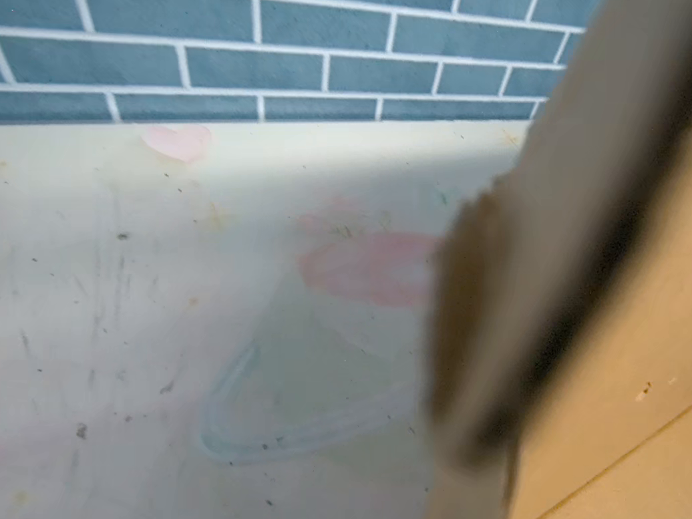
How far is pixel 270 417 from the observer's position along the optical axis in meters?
0.274

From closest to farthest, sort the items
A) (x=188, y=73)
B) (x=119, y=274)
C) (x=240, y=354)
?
(x=240, y=354) → (x=119, y=274) → (x=188, y=73)

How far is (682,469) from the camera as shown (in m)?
0.254

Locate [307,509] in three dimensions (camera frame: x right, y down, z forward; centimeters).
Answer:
(-2.0, 12.6, 24.1)

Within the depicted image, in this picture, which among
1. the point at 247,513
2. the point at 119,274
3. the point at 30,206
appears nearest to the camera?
the point at 247,513

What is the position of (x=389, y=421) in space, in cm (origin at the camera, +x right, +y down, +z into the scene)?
(2.8, 9.6, 27.6)

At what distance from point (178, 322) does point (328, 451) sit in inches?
4.97

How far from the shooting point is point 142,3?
41.6cm

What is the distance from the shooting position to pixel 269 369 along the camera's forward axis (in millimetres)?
295

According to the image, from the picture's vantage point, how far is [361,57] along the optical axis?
1.586 feet

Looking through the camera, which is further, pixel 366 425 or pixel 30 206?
pixel 30 206

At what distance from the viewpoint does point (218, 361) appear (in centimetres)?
29.7

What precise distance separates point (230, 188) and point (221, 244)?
0.060 metres

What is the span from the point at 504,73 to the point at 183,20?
337 mm

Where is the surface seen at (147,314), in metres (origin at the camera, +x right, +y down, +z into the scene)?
(-0.122, 0.035, 0.316)

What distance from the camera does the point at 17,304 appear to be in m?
0.314

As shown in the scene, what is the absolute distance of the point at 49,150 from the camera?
0.406 meters

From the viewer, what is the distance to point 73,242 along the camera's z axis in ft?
1.148

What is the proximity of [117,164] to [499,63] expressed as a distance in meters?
0.401

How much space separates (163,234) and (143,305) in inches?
2.37

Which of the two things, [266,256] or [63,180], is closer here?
[266,256]

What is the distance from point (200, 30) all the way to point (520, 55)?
1.109 ft

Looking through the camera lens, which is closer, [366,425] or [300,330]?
[366,425]
